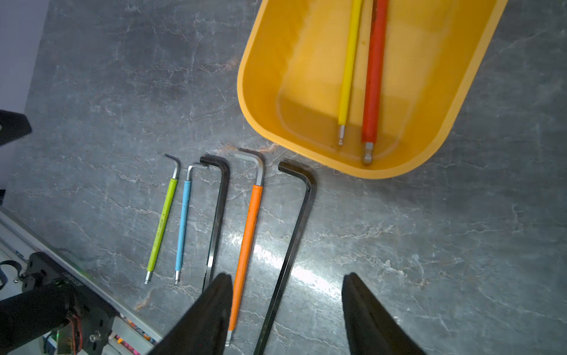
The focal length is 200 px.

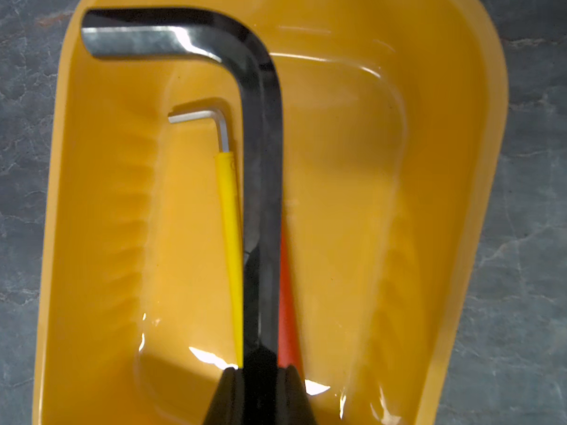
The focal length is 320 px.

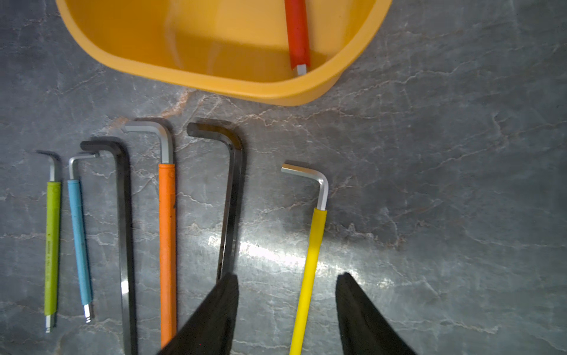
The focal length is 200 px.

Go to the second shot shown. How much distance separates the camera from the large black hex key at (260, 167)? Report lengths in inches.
Its depth is about 2.7 inches.
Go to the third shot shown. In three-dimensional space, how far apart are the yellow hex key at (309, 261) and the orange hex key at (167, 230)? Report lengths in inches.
Around 4.5 inches.
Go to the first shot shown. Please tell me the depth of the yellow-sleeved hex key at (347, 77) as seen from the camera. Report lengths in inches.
8.0 inches from the camera.
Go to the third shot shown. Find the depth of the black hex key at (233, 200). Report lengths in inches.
Looks like 5.9 inches.
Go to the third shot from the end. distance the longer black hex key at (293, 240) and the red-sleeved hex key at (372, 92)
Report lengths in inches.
That's roughly 6.3 inches.
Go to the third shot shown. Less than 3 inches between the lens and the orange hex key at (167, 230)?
no
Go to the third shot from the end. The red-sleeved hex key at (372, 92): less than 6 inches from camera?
no
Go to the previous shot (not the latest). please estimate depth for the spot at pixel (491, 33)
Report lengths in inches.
I'd estimate 4.0 inches.
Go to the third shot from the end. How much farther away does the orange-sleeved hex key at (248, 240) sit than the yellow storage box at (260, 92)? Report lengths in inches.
About 1.2 inches further away.
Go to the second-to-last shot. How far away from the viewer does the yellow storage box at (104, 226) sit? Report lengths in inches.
Looks like 6.0 inches.
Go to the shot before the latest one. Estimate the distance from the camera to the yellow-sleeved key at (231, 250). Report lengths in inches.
I'd estimate 6.9 inches.
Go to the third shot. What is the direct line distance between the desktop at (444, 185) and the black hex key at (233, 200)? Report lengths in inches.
Around 5.8 inches, point to point.
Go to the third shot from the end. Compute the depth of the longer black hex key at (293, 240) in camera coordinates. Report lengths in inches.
8.4 inches, roughly.
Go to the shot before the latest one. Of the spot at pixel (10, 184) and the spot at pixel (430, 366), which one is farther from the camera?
The spot at pixel (10, 184) is further away.
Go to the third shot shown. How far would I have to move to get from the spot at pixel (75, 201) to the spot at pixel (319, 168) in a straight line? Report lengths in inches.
Roughly 8.6 inches in a straight line.
